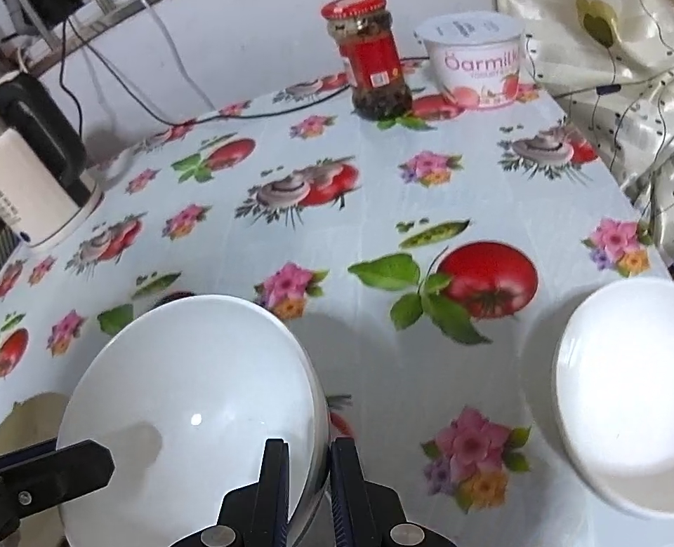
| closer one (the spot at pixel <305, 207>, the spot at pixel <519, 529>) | the spot at pixel <519, 529> |
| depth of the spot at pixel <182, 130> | 61.3 centimetres |
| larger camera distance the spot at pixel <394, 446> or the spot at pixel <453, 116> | the spot at pixel <453, 116> |
